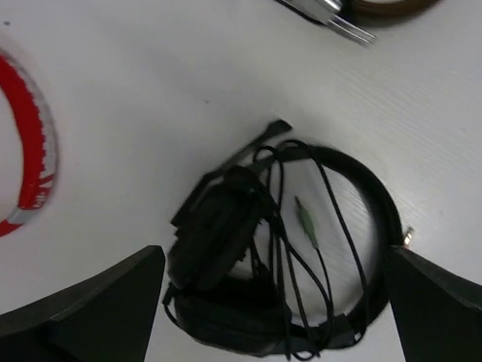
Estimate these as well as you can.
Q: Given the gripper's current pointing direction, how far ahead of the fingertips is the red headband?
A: Roughly 166 millimeters
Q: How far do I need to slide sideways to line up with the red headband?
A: Left 189 millimeters
